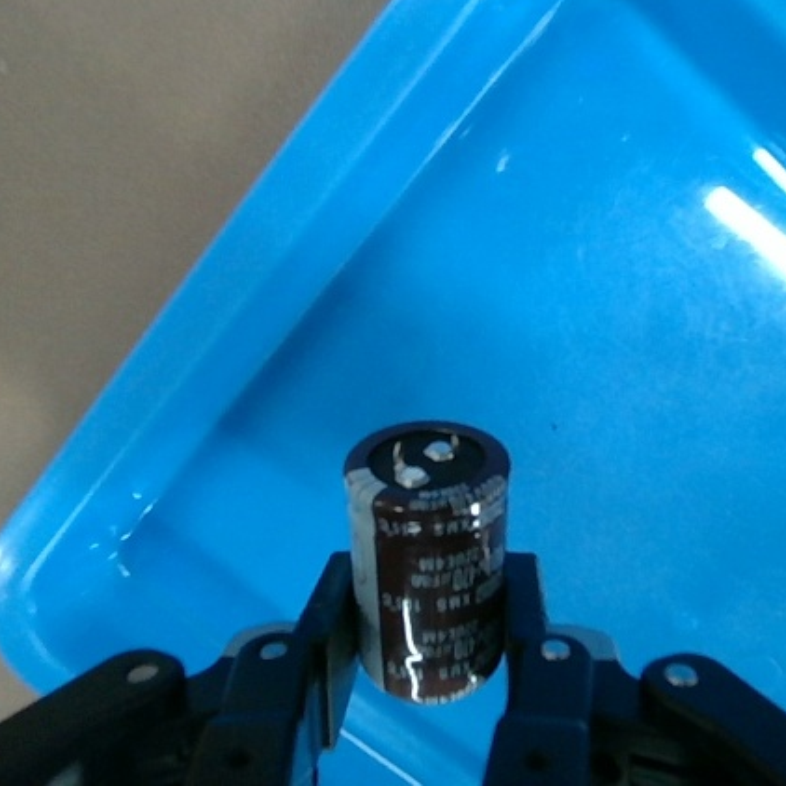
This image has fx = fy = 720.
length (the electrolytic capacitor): 5.2 cm
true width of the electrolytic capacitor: 2.8 cm
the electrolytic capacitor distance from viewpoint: 12.5 cm
